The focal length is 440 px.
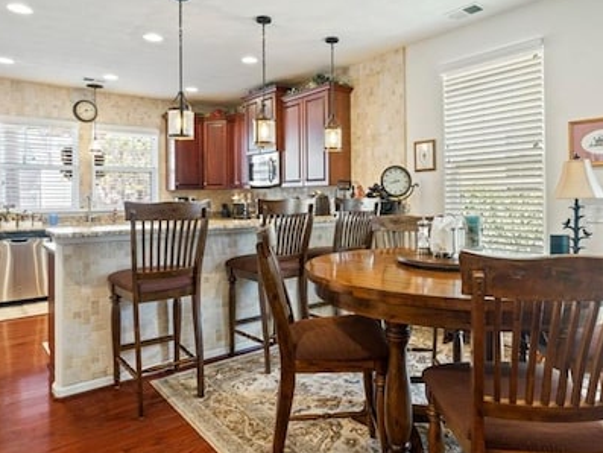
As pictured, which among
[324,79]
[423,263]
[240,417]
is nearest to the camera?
[423,263]

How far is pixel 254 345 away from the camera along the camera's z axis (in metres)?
3.60

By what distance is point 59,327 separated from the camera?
281cm

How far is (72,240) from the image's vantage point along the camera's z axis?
2.74 metres

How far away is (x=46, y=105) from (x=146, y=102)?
130 cm

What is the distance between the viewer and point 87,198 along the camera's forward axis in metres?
6.11

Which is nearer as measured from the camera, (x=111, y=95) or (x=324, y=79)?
(x=324, y=79)

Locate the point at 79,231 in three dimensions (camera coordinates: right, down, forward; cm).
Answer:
(-133, 2, 270)

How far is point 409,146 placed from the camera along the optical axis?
4.36 metres

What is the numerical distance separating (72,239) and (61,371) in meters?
0.82

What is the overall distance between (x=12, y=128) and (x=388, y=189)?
15.5ft

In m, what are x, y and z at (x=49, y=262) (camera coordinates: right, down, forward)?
(-1.73, 0.24, 3.11)

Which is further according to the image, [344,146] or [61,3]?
[344,146]

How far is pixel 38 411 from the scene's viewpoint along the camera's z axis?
2657 mm

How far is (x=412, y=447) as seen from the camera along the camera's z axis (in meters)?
1.95

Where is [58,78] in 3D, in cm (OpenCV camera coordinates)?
(-298, -183, 538)

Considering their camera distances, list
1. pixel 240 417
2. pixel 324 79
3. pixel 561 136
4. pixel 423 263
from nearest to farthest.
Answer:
pixel 423 263
pixel 240 417
pixel 561 136
pixel 324 79

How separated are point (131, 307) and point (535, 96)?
132 inches

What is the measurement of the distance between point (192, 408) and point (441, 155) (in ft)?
9.70

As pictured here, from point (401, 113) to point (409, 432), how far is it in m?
3.33

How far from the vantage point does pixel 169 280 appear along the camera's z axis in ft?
8.81

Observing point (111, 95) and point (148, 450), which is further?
point (111, 95)

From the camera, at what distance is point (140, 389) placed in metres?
2.54
